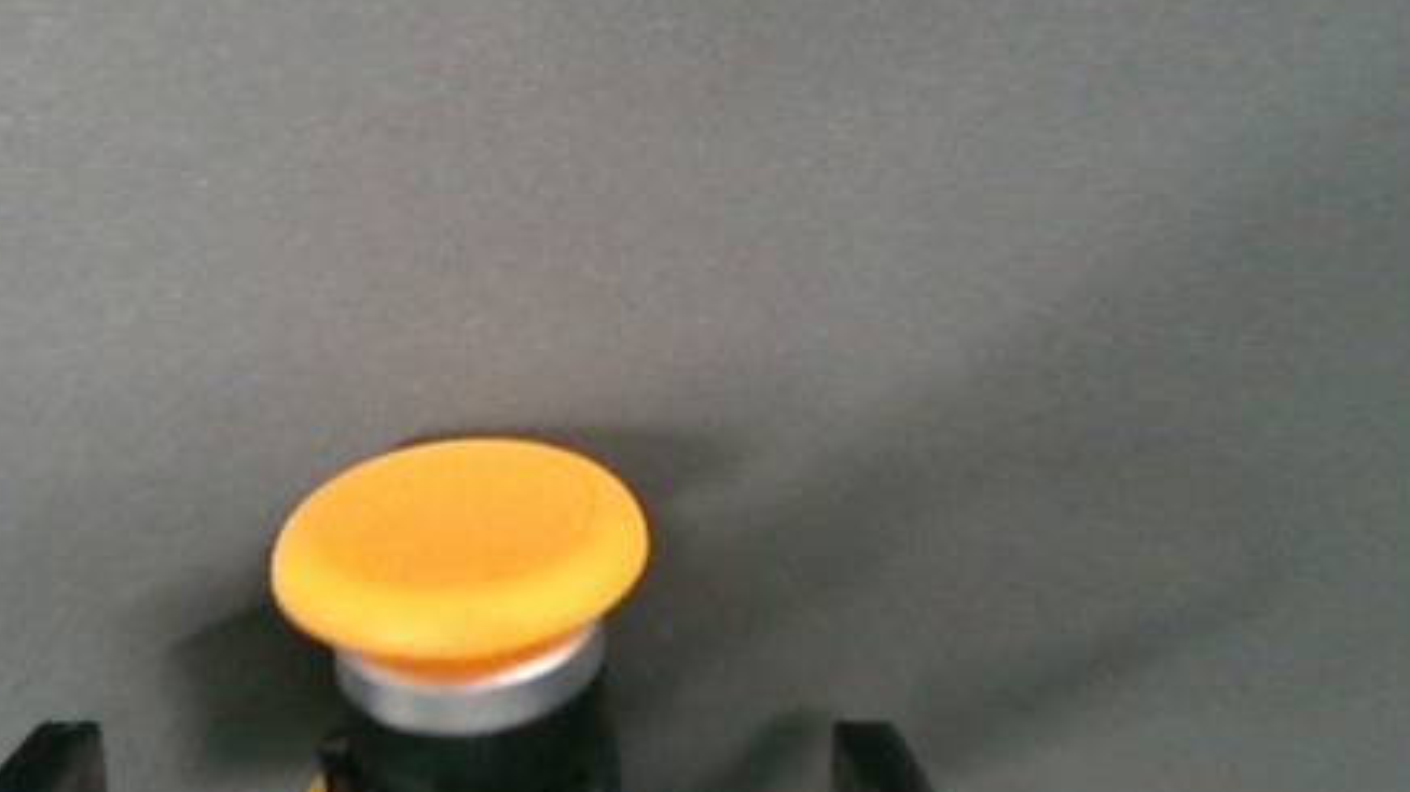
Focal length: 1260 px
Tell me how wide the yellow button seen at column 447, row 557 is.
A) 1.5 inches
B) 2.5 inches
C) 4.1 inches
A
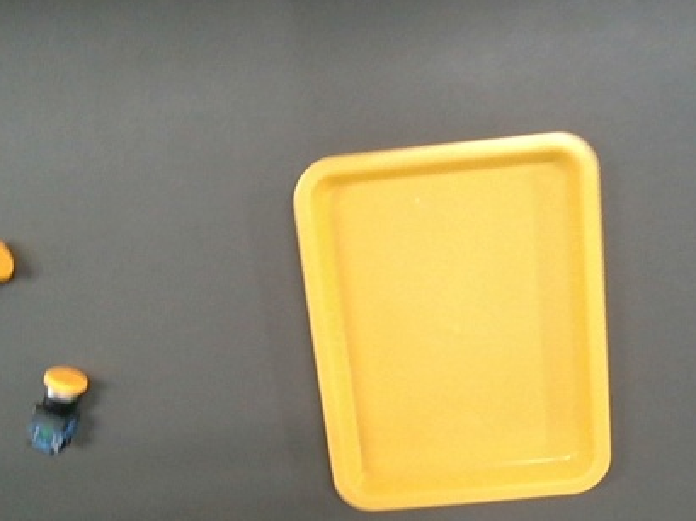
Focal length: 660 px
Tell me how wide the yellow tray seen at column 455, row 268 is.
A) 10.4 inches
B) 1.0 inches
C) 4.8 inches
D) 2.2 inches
A
